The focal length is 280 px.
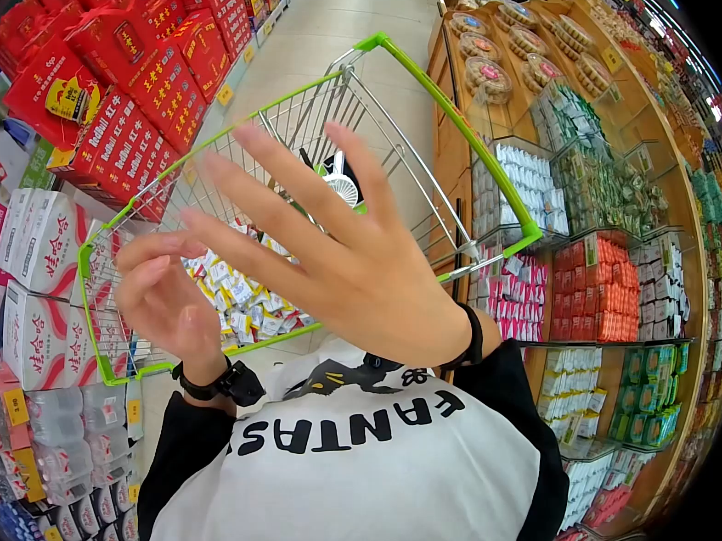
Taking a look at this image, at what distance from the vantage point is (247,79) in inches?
67.67

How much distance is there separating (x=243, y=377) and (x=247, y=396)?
21 mm

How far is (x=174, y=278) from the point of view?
0.174 m

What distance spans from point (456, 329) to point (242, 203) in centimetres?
13.7

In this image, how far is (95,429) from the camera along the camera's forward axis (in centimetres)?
71.4

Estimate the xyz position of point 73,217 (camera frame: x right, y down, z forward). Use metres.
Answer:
(-1.039, -0.181, 0.606)

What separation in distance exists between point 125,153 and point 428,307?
1.286 m

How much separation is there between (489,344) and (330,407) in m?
0.180

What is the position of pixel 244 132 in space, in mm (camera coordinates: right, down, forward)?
(-254, -309, 534)

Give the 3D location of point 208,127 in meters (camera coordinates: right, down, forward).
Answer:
(-0.885, -0.847, 1.330)

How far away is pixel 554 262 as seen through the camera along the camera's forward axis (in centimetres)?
71.9

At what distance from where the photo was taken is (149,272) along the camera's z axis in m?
0.108

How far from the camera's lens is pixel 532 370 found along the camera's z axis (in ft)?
2.286

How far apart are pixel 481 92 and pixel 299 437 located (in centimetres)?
111.1

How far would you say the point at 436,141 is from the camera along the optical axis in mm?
1408

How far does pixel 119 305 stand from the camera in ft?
0.355

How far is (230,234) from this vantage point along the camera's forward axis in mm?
117
